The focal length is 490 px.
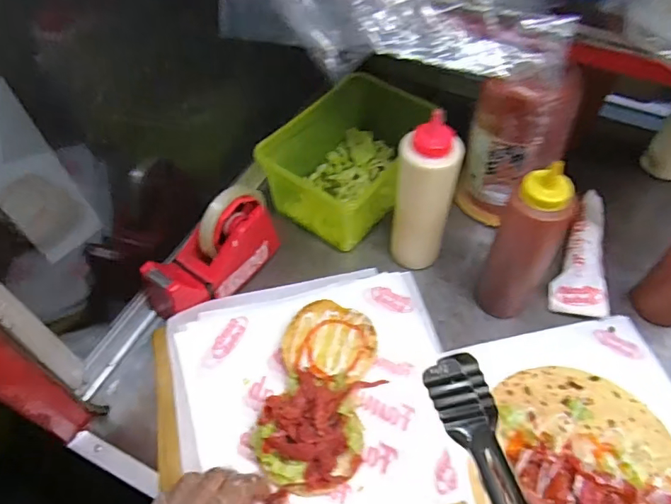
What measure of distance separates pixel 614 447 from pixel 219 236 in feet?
1.49

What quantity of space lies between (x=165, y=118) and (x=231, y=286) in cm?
34.4

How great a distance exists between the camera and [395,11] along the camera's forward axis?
0.41m

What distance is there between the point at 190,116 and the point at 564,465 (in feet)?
2.21

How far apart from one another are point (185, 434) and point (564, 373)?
1.301 feet

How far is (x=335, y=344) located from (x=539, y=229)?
0.765ft

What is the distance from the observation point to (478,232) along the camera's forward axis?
0.63m

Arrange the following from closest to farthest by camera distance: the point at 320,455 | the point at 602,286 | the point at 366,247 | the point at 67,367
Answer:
1. the point at 320,455
2. the point at 67,367
3. the point at 602,286
4. the point at 366,247

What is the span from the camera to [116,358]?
550 millimetres

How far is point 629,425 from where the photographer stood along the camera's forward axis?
479mm

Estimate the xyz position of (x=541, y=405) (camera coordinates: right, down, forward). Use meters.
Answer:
(0.209, 0.155, 0.495)

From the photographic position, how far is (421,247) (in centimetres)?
57.3

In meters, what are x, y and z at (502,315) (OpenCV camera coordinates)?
(0.190, 0.072, 0.558)

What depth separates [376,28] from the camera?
0.41m

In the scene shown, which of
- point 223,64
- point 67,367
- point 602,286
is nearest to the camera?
point 67,367

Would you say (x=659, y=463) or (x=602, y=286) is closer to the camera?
(x=659, y=463)

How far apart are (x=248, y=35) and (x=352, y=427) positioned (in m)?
0.37

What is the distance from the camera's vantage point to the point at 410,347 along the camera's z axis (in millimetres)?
542

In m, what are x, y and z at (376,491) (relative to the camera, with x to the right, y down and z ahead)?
(0.039, 0.223, 0.459)

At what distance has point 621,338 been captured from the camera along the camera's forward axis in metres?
0.54

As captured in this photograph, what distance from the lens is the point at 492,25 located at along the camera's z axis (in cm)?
40.1

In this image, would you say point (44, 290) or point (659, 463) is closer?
point (659, 463)
